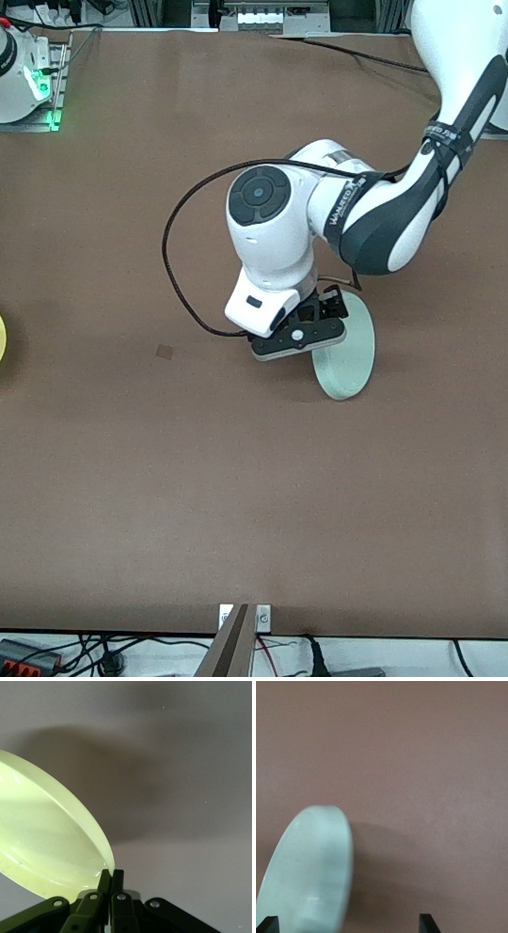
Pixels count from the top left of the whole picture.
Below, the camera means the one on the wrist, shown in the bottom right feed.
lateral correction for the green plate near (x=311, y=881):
left
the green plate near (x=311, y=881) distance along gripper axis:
1.5 centimeters
